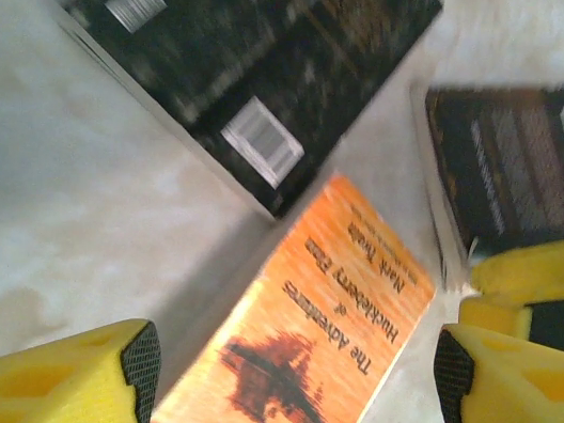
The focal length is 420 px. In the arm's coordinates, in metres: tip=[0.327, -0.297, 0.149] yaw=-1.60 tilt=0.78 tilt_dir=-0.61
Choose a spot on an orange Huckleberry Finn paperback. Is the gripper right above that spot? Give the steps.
Orange Huckleberry Finn paperback: at (312, 335)
Going straight down, the gripper lands at: (172, 298)
Error right in the image ≈ 0.068 m
Error up in the image ≈ -0.019 m
Image right, in the arm's axes = (cos(yaw), sin(yaw)) = (cos(-1.60), sin(-1.60)) = (-0.029, -1.000)
Image up, in the arm's axes = (-sin(yaw), cos(yaw)) = (1.000, -0.029)
Move = error right × image right + error up × image up = 0.068 × (-0.029, -1.000) + (-0.019) × (1.000, -0.029) = (-0.021, -0.067) m
Target = tip + move = (0.327, -0.297) + (-0.021, -0.067) = (0.306, -0.364) m
Length of the move = √((-0.021)² + (-0.067)²) = 0.070 m
Lined up (within 0.02 m)? 0.070 ≥ 0.02, so no
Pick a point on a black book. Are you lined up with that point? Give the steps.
Black book: at (248, 47)
Going straight down, the gripper lands at: (172, 298)
Error right in the image ≈ 0.029 m
Error up in the image ≈ 0.131 m
Image right, in the arm's axes = (cos(yaw), sin(yaw)) = (cos(-1.60), sin(-1.60)) = (-0.029, -1.000)
Image up, in the arm's axes = (-sin(yaw), cos(yaw)) = (1.000, -0.029)
Move = error right × image right + error up × image up = 0.029 × (-0.029, -1.000) + 0.131 × (1.000, -0.029) = (0.130, -0.033) m
Target = tip + move = (0.327, -0.297) + (0.130, -0.033) = (0.457, -0.330) m
Length of the move = √(0.130² + (-0.033)²) = 0.134 m
Lined up (within 0.02 m)? 0.134 ≥ 0.02, so no
